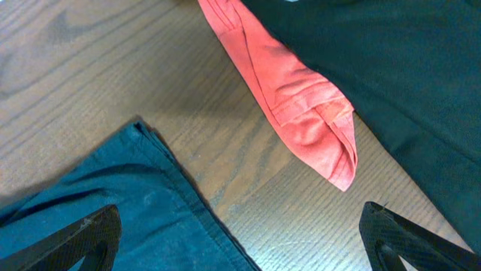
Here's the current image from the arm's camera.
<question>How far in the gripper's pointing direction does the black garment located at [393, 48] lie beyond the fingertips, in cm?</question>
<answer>Measured along the approach axis, the fingertips are short of the black garment located at [393, 48] by 16.9 cm.</answer>
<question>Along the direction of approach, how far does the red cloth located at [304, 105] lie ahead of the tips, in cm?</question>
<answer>Along the tool axis, the red cloth located at [304, 105] sits beyond the tool tip by 13.4 cm.</answer>
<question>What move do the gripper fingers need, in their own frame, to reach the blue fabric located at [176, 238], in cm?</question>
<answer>Using the gripper's own axes, the move from the fingertips to the blue fabric located at [176, 238] is 5.8 cm to the left, 11.1 cm down and 9.4 cm forward.</answer>
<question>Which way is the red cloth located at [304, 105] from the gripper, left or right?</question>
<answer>To center on the red cloth located at [304, 105], the arm must translate right.</answer>
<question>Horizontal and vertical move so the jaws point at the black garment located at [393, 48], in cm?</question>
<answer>You point straight at the black garment located at [393, 48] after moving 14.5 cm to the right and 5.0 cm up.</answer>
